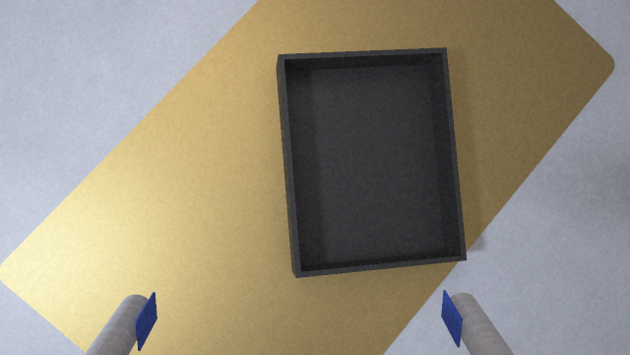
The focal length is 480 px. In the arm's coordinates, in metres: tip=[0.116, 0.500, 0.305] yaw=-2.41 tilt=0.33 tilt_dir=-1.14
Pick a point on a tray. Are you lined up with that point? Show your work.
Tray: at (369, 160)
Spot straight below the gripper: (267, 237)
Offset right in the picture ≈ 0.099 m
Offset up in the picture ≈ 0.075 m
Picture right, in the arm's axes = (cos(yaw), sin(yaw)) = (cos(-2.41), sin(-2.41)) = (-0.744, -0.668)
Picture up, in the arm's axes = (-sin(yaw), cos(yaw)) = (0.668, -0.744)
Move = offset right * picture right + offset up * picture up = 0.099 * (-0.744, -0.668) + 0.075 * (0.668, -0.744) = (-0.024, -0.122) m
Goal = tip + move = (0.116, 0.500) + (-0.024, -0.122) = (0.092, 0.378) m
Distance to move = sqrt((-0.024)^2 + (-0.122)^2) = 0.124 m
Lined up (within 0.02 m)? 0.124 >= 0.02, so no
